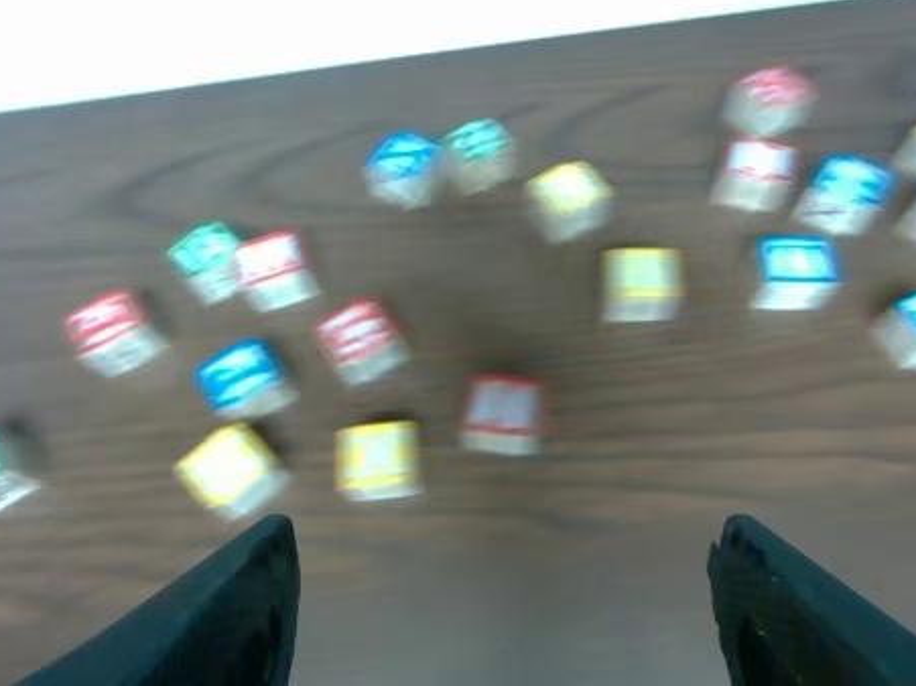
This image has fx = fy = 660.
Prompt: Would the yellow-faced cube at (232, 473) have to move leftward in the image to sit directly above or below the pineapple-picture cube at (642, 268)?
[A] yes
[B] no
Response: B

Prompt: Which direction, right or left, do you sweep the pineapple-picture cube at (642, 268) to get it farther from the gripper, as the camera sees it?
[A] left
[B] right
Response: B

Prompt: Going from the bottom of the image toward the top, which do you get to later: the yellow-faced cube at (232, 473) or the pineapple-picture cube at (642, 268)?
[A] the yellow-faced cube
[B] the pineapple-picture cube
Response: B

